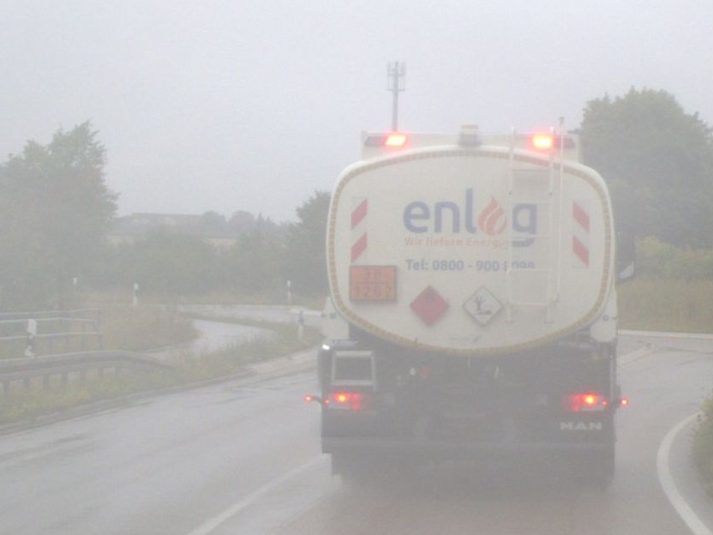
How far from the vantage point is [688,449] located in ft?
78.1

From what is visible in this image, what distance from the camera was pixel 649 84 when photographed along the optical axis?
23.9m

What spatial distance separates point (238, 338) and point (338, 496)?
1525mm

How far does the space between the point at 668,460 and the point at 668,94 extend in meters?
2.96

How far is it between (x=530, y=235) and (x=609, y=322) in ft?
3.13

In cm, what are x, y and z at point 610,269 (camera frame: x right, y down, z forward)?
(207, 2, 2395)

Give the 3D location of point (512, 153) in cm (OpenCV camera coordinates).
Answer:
(127, -93, 2401)

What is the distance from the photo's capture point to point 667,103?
23859 millimetres

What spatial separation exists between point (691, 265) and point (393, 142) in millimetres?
2634

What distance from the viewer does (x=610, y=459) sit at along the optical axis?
2390cm

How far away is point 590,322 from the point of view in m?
23.9

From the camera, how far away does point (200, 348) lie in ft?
79.1

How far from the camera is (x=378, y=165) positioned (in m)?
24.2

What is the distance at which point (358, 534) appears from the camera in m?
24.0

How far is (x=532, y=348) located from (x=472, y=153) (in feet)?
5.44

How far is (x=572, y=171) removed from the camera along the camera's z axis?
78.5ft

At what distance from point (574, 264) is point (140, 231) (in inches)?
139

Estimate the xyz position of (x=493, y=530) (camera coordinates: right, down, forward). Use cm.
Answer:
(111, 213, 2386)
